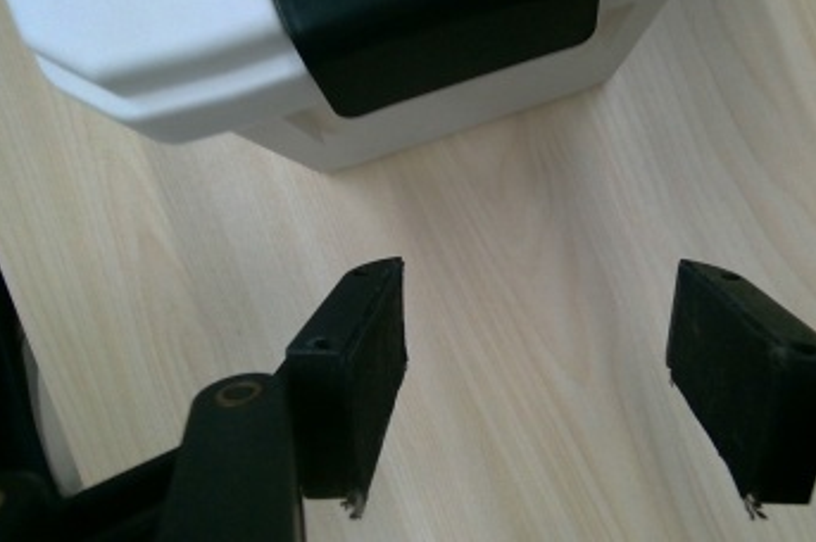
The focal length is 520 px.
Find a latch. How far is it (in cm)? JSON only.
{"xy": [443, 27], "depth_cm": 10.9}
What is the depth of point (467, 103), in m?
0.20
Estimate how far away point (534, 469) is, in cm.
24.6
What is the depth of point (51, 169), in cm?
24.7
